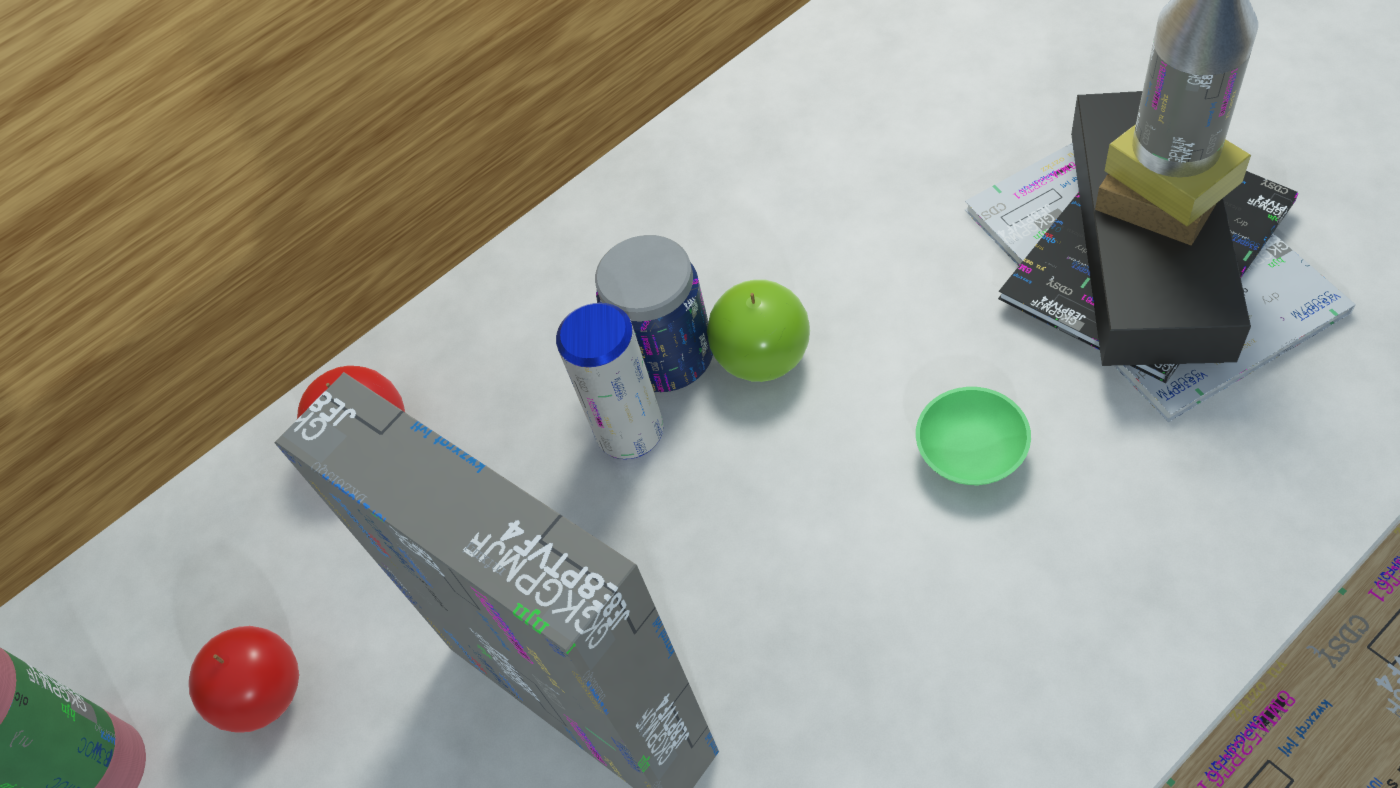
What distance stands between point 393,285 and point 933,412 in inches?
32.22

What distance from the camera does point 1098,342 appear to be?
0.911 meters

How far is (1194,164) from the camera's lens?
2.753 ft

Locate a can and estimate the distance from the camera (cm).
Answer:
(610, 379), 84.2 cm

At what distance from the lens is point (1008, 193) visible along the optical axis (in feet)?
3.299

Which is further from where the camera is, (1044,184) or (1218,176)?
(1044,184)

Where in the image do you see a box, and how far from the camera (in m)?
(1150, 269), 0.879 m

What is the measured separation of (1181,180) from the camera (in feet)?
2.782

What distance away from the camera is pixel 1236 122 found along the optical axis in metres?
1.026

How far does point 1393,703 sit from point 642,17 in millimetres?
1317

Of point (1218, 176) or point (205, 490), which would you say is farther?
point (205, 490)

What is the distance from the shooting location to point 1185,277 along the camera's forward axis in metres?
0.871

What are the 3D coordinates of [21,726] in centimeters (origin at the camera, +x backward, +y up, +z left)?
(-73.9, -19.9, 40.5)

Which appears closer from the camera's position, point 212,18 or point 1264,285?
point 1264,285

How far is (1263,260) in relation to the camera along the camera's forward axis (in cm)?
93.6

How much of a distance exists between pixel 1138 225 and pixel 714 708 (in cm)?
45.9

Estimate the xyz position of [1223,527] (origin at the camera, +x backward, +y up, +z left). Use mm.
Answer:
(-839, -90, -355)

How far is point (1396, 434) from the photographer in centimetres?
85.7

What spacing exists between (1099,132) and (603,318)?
16.43 inches
